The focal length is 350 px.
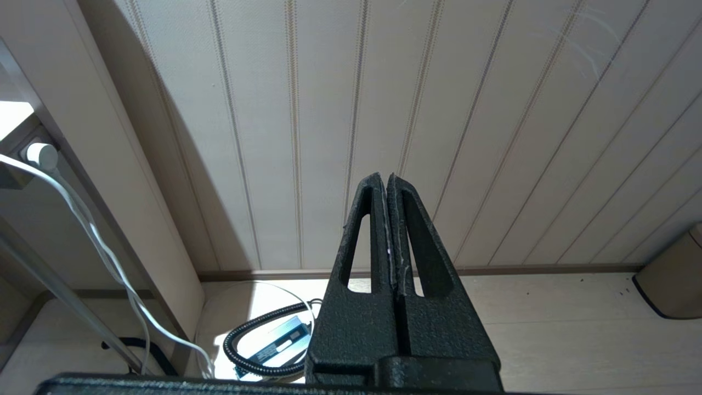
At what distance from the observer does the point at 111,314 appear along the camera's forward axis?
107.9 centimetres

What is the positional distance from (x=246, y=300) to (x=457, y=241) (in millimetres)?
712

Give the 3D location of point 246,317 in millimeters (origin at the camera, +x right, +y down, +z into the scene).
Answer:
(-326, 369, 1100)

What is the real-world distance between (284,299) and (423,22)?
35.56 inches

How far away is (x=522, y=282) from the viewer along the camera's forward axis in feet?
4.189

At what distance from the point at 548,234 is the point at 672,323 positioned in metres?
0.623

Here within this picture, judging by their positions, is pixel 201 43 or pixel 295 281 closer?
pixel 201 43

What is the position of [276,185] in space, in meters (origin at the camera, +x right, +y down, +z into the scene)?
(-0.191, -0.037, 0.908)

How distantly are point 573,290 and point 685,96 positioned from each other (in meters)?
0.759

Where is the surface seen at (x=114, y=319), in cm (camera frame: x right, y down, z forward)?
(-72.4, 36.7, 107.0)

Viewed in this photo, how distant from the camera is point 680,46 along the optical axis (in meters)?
0.699

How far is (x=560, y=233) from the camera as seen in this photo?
3.784 ft

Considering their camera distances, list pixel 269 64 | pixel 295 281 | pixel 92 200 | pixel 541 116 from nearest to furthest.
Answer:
pixel 92 200, pixel 269 64, pixel 541 116, pixel 295 281

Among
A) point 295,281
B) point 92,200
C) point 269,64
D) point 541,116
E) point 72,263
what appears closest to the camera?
point 92,200

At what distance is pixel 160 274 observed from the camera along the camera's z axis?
80.8 centimetres

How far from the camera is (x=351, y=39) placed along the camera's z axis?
0.651m

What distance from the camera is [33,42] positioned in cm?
44.3

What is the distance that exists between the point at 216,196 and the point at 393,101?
0.514 meters

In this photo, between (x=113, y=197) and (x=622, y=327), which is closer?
(x=113, y=197)

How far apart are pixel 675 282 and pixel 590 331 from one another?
0.383 metres

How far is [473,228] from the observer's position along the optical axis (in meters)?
1.097

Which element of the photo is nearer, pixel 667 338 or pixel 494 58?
pixel 494 58

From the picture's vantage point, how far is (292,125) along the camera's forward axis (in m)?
0.780
